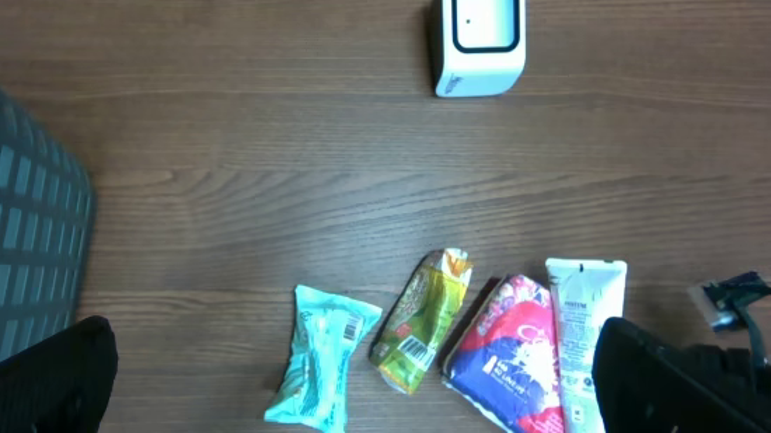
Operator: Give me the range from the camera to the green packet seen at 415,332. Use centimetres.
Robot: 41.4 cm
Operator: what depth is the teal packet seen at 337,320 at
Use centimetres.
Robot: 43.1 cm
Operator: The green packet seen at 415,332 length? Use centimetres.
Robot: 13.7 cm
